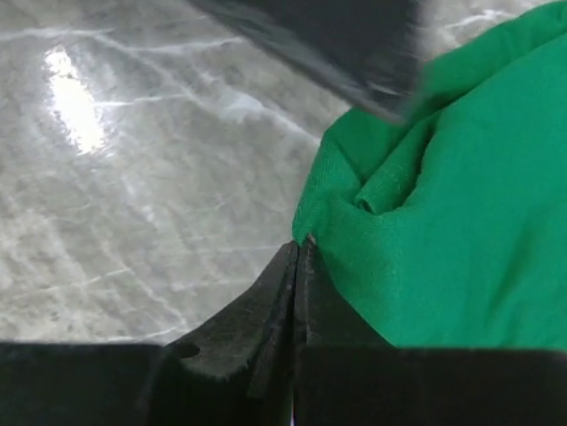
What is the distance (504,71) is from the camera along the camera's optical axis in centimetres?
21.1

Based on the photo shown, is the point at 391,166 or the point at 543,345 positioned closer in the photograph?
the point at 391,166

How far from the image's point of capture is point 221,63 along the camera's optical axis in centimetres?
21.8

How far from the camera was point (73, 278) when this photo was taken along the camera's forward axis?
0.231 meters

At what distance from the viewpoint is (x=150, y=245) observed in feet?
0.757

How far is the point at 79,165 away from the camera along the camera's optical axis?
22.3 cm

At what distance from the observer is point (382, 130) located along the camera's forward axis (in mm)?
212

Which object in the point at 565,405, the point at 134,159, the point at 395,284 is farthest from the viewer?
the point at 134,159

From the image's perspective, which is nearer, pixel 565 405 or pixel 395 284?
pixel 565 405

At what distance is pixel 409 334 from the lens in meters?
0.211

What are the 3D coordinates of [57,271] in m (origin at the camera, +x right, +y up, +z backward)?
(-0.097, -0.025, -0.231)

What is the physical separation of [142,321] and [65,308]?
0.110 ft

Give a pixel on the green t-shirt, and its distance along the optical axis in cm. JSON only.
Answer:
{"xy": [532, 183], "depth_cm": 21.8}

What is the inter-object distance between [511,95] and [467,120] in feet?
0.077

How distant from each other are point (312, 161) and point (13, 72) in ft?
0.419

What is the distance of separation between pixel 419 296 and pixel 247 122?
10.2 cm

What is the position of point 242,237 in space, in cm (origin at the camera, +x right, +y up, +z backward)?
(-1.8, -1.1, -23.3)

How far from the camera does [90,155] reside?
0.222 meters
